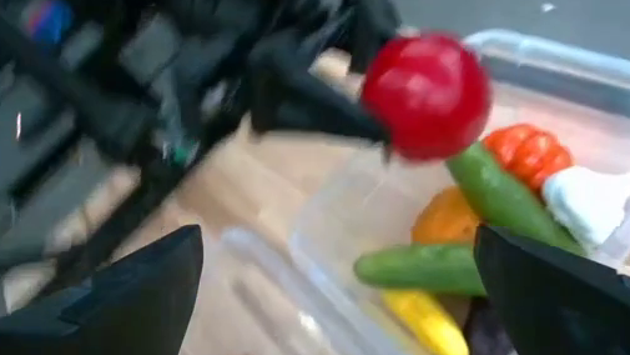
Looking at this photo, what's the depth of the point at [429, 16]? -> ~77.9 inches
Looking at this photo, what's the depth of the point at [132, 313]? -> ~2.8 inches
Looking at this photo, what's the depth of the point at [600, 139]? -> ~15.9 inches
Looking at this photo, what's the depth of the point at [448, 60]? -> ~7.4 inches
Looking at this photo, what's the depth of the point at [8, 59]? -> ~17.7 inches
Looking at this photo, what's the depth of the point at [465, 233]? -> ~14.1 inches
